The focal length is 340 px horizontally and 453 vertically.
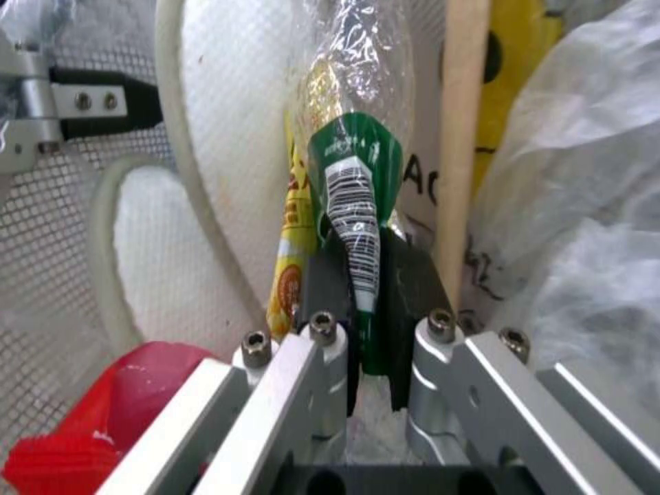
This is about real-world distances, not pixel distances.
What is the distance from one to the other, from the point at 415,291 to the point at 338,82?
0.059m

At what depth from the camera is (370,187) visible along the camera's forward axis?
4.37 inches

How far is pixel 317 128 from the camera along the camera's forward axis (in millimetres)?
113

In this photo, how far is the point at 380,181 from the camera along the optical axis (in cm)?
11.3

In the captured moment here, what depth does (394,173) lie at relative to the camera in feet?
0.379

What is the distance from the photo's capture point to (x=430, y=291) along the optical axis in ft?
0.323

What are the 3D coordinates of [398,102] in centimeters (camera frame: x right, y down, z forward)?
(2.3, -3.8, 11.6)

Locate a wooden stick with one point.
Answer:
(461, 137)

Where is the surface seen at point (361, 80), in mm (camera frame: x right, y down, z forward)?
(10, -43, 113)

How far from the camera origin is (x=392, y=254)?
0.110 metres

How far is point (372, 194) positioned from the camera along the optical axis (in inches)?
4.36

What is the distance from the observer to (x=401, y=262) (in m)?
0.107

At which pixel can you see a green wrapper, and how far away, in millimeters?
[361,205], 110 millimeters
